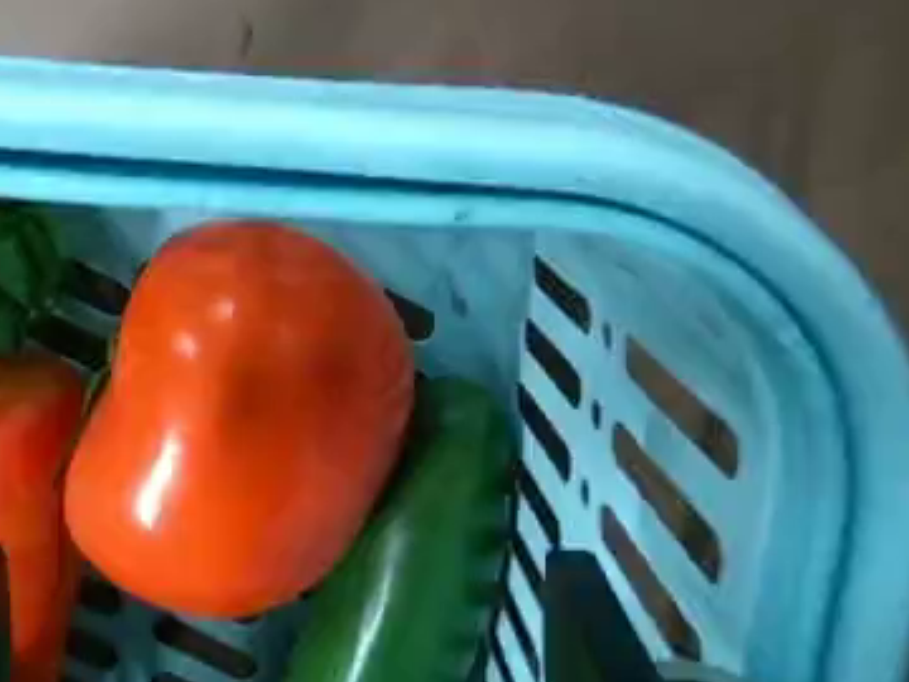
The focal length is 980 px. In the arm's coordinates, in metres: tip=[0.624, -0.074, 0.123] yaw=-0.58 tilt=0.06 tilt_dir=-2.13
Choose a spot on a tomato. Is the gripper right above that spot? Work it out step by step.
Tomato: pixel (246, 430)
Spot straight below the gripper: (294, 456)
Offset right in the image ≈ -0.009 m
Offset up in the image ≈ 0.007 m
Image right, in the arm's axes = (cos(yaw), sin(yaw)) = (cos(-0.58), sin(-0.58)) = (0.836, -0.548)
Image up, in the arm's axes = (-sin(yaw), cos(yaw)) = (0.548, 0.836)
Move = offset right × image right + offset up × image up = -0.009 × (0.836, -0.548) + 0.007 × (0.548, 0.836) = (-0.004, 0.011) m
New position = tip + move = (0.624, -0.074) + (-0.004, 0.011) = (0.620, -0.063) m
Distance to move = √((-0.004)² + 0.011²) = 0.012 m
Lined up (within 0.02 m)? 0.012 < 0.02, so yes
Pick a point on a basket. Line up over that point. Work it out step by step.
Basket: pixel (705, 380)
Spot straight below the gripper: (294, 456)
Offset right in the image ≈ 0.063 m
Offset up in the image ≈ 0.033 m
Image right, in the arm's axes = (cos(yaw), sin(yaw)) = (cos(-0.58), sin(-0.58)) = (0.836, -0.548)
Image up, in the arm's axes = (-sin(yaw), cos(yaw)) = (0.548, 0.836)
Move = offset right × image right + offset up × image up = 0.063 × (0.836, -0.548) + 0.033 × (0.548, 0.836) = (0.071, -0.007) m
New position = tip + move = (0.624, -0.074) + (0.071, -0.007) = (0.695, -0.081) m
Distance to move = √(0.071² + (-0.007)²) = 0.071 m
Lined up already (within 0.02 m)? 0.071 ≥ 0.02, so no
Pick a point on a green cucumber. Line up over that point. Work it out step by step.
Green cucumber: pixel (387, 652)
Spot straight below the gripper: (294, 456)
Offset right in the image ≈ 0.021 m
Offset up in the image ≈ -0.064 m
Image right, in the arm's axes = (cos(yaw), sin(yaw)) = (cos(-0.58), sin(-0.58)) = (0.836, -0.548)
Image up, in the arm's axes = (-sin(yaw), cos(yaw)) = (0.548, 0.836)
Move = offset right × image right + offset up × image up = 0.021 × (0.836, -0.548) + (-0.064) × (0.548, 0.836) = (-0.018, -0.065) m
New position = tip + move = (0.624, -0.074) + (-0.018, -0.065) = (0.606, -0.139) m
Distance to move = √((-0.018)² + (-0.065)²) = 0.067 m
Lined up already (within 0.02 m)? 0.067 ≥ 0.02, so no
